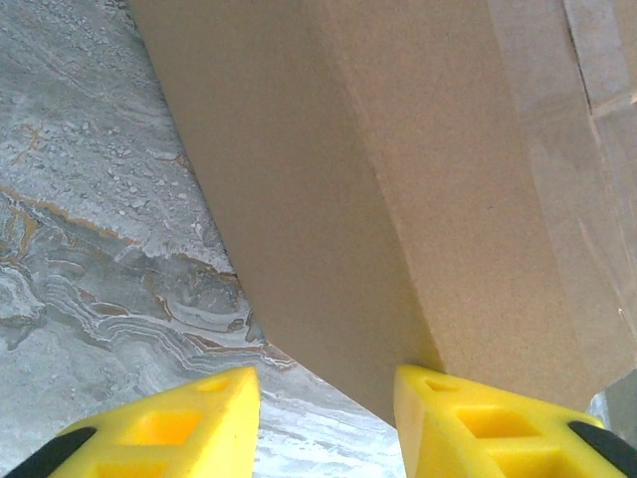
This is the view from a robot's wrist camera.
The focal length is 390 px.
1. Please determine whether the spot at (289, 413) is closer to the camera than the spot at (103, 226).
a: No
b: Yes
a
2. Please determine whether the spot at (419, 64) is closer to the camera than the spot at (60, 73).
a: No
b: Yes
b
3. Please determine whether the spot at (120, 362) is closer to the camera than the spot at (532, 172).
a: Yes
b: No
b
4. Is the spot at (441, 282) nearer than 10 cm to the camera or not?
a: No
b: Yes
b
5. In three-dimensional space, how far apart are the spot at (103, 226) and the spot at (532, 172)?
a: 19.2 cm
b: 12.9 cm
a
